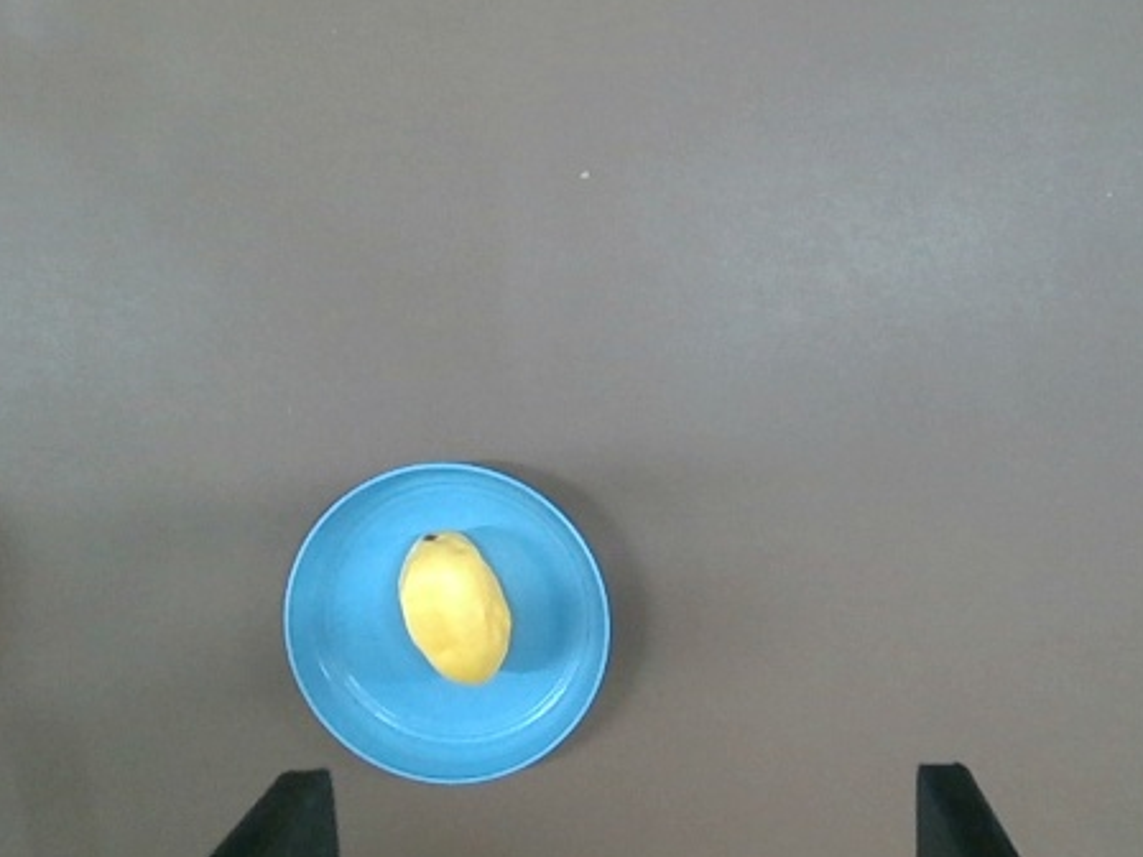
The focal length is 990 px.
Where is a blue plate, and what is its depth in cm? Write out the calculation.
Location: (417, 725)
Endpoints: (287, 623), (608, 623)
Size in pixels = 608 - 287 = 321 px
Physical size: about 19.5 cm
Distance from the camera = focal length * physical size / size in pixels = 990 * 19.5 / 321 = 60.1 cm
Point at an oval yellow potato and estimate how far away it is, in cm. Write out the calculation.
Location: (457, 613)
Endpoints: (420, 541), (489, 678)
Size in pixels = sqrt((489 - 420)^2 + (678 - 541)^2) = 153 px
Physical size: about 8.7 cm
Distance from the camera = focal length * physical size / size in pixels = 990 * 8.7 / 153 = 56.3 cm
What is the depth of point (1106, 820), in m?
0.613
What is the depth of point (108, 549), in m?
0.615
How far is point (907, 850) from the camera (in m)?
0.617
